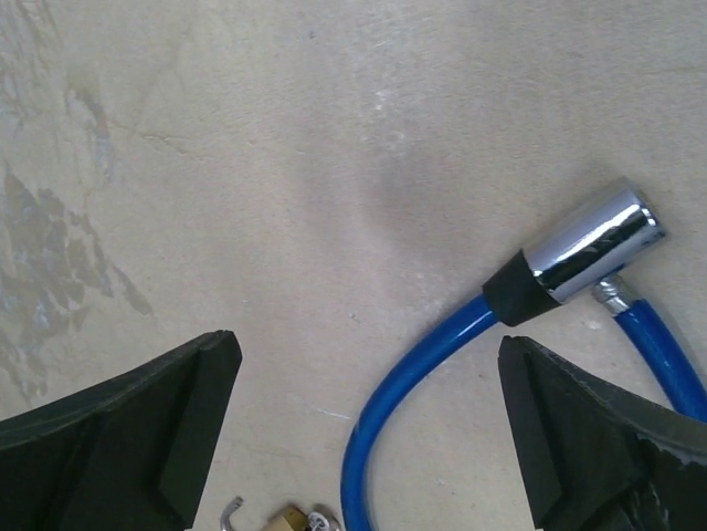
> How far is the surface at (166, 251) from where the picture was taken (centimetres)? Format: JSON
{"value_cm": 25.2}
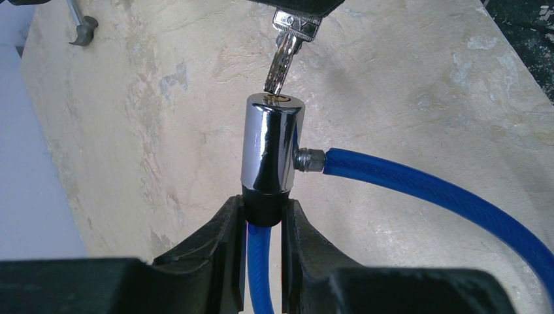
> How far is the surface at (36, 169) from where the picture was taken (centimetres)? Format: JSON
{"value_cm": 56.6}
